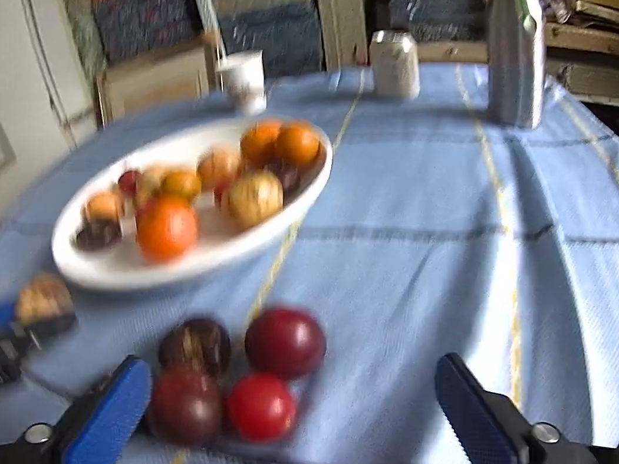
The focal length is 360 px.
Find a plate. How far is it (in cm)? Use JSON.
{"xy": [195, 262], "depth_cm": 20.1}
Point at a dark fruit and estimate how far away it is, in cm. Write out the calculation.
Pixel: (286, 345)
Edge pixels: (247, 330), (325, 354)
Span in pixels = √((325 − 247)² + (354 − 330)²) = 82 px
Actual span ≈ 3.8 cm
Distance = focal length × actual span / span in pixels = 360 × 3.8 / 82 = 16.7 cm
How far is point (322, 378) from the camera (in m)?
0.173
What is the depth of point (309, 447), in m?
0.145
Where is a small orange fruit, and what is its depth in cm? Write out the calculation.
Pixel: (257, 145)
Edge pixels: (244, 157), (281, 124)
Span in pixels = √((281 − 244)² + (157 − 124)²) = 50 px
Actual span ≈ 4.6 cm
Distance = focal length × actual span / span in pixels = 360 × 4.6 / 50 = 33.1 cm
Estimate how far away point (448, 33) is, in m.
1.012
